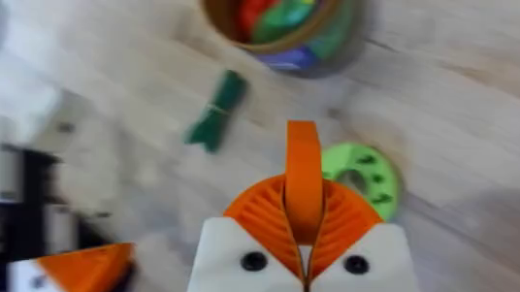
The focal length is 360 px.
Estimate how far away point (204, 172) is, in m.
0.435
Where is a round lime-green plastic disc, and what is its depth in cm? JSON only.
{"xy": [352, 159], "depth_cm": 34.7}
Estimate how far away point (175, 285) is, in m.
0.442
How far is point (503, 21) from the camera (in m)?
0.326
